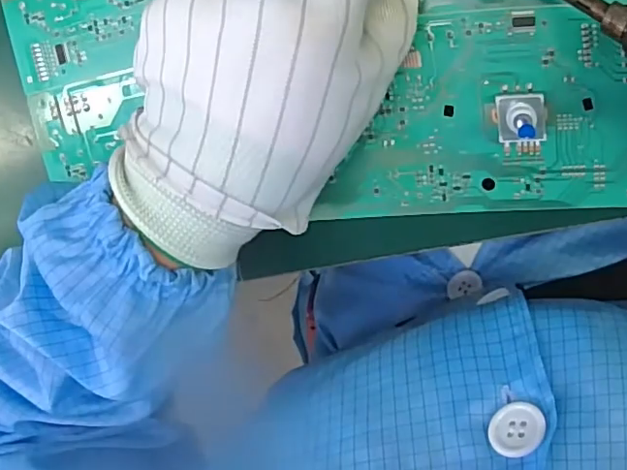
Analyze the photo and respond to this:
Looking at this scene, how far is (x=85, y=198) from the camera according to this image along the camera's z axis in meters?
0.213

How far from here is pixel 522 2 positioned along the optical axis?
0.206m

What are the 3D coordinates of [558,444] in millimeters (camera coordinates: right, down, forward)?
(83, 68, 180)

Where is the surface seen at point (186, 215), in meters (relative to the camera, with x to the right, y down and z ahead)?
(-0.042, -0.007, 0.198)

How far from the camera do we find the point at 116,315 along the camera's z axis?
20.4 cm

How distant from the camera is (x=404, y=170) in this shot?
245 millimetres

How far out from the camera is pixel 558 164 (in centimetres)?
22.7

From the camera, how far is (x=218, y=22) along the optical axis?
17.4 cm

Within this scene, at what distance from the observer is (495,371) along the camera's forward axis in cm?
20.4

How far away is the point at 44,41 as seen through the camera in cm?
26.0

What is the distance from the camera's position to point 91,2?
0.813 feet
